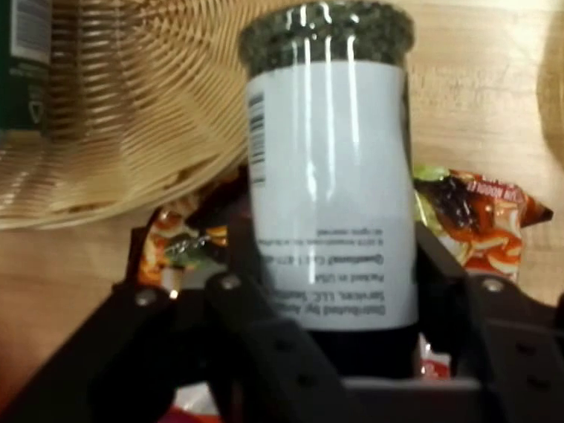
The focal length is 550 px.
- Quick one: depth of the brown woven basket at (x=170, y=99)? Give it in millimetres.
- Approximately 232 mm.
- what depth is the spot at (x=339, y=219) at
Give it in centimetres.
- It's 13.1 cm away.
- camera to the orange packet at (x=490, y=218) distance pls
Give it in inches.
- Approximately 8.6 in.
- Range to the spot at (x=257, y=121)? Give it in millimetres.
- It's about 140 mm away.
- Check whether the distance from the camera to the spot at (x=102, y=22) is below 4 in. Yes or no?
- No.
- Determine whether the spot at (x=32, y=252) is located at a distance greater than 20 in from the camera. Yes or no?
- No.
